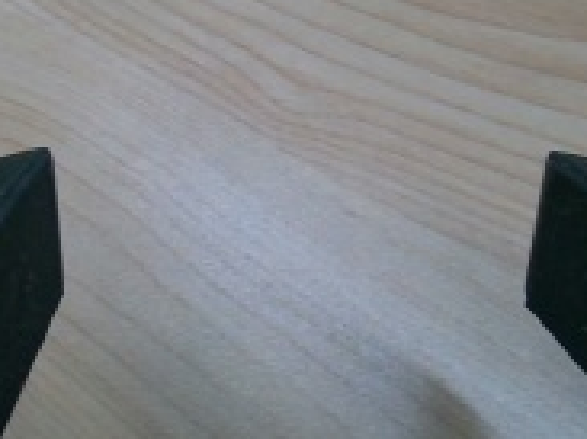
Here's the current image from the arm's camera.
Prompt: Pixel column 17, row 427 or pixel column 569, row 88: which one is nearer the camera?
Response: Pixel column 17, row 427

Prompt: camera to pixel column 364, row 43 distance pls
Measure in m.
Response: 0.168 metres

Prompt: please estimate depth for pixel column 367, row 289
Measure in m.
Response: 0.131 metres

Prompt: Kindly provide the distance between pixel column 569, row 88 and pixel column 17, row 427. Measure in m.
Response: 0.135 metres

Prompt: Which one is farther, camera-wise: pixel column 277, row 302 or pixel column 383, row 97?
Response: Pixel column 383, row 97

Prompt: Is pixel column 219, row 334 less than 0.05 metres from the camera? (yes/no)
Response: No

